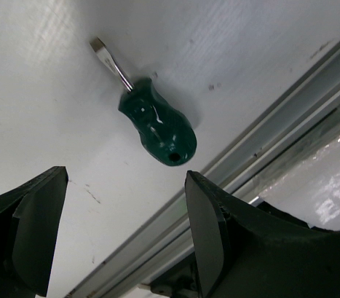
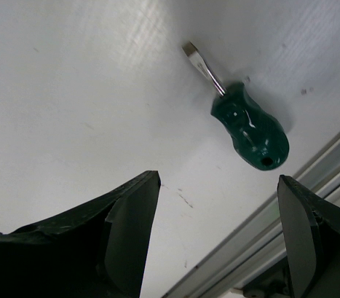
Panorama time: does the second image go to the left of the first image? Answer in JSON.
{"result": "yes"}
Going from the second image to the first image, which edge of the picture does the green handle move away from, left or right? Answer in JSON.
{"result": "right"}
